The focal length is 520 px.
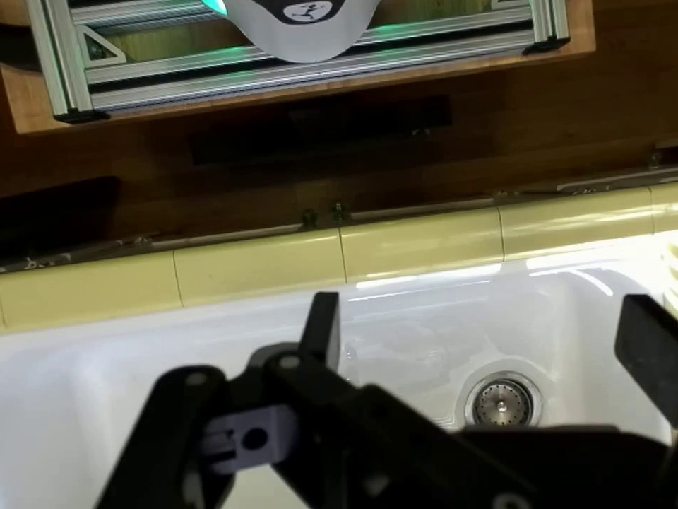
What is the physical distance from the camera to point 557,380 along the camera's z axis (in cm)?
62.5

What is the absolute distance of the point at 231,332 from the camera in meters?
0.632

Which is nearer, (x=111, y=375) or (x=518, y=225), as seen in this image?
(x=518, y=225)

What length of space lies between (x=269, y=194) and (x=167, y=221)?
0.265m

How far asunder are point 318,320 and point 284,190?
120.1cm

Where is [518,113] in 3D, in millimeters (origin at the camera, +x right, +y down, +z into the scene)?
(449, -353, 1270)

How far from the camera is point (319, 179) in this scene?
51.70 inches

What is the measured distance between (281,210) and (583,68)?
2.735ft

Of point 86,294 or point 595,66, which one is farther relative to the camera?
point 595,66

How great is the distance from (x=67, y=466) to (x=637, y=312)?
619 millimetres

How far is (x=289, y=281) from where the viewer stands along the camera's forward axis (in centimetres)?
49.2

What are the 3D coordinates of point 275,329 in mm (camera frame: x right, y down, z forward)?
(-76, 90, 631)

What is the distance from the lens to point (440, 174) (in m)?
1.298

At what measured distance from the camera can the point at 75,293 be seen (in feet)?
1.610

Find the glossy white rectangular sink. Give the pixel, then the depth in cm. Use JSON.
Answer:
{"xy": [65, 382], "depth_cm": 59.2}

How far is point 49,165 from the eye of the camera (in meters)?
1.346

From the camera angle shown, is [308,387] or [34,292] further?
[34,292]

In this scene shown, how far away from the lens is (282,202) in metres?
1.324
